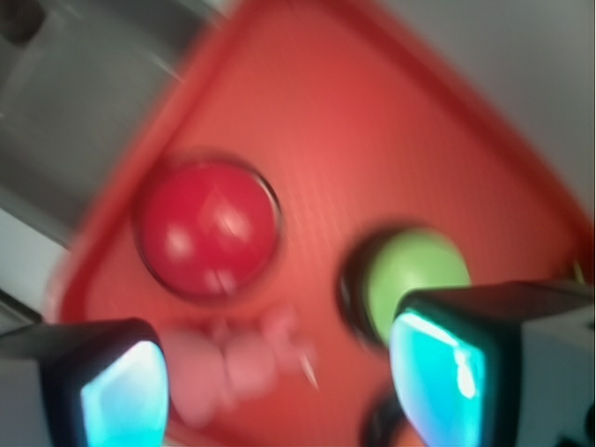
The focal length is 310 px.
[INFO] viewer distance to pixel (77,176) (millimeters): 178
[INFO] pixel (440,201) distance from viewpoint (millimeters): 217
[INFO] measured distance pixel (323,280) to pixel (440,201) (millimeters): 102
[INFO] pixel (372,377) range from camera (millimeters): 211
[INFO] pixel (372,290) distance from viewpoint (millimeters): 178
